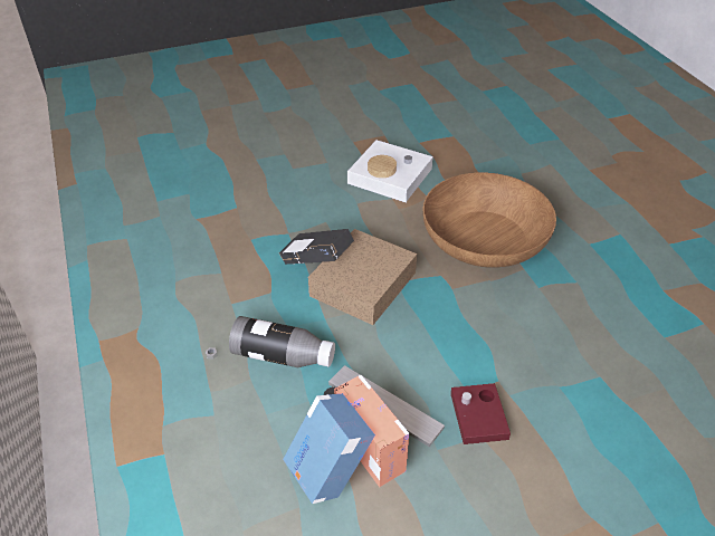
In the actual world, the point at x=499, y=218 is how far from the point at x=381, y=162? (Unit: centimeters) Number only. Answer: 21
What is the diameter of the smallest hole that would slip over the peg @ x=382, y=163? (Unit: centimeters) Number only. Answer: 5
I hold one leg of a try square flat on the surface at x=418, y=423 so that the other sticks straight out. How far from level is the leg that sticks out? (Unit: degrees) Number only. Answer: 90
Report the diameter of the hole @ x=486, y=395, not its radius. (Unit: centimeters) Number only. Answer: 2
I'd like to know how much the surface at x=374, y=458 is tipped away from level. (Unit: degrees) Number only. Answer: 90
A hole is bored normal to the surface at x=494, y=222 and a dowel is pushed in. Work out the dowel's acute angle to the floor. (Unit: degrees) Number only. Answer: 90
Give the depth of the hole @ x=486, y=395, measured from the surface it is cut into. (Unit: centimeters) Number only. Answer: 1
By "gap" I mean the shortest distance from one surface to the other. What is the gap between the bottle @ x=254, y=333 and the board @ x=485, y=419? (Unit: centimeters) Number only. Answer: 15
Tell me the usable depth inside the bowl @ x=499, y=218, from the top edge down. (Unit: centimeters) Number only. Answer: 5
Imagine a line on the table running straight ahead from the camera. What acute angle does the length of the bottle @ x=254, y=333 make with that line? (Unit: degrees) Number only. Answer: 75
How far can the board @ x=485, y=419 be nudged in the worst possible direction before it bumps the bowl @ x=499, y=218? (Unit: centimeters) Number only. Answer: 18
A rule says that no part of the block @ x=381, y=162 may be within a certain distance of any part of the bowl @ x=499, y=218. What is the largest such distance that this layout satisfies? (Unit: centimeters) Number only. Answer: 5
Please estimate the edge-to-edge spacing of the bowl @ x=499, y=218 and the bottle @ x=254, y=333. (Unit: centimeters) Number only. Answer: 22
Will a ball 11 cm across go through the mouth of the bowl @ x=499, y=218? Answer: yes
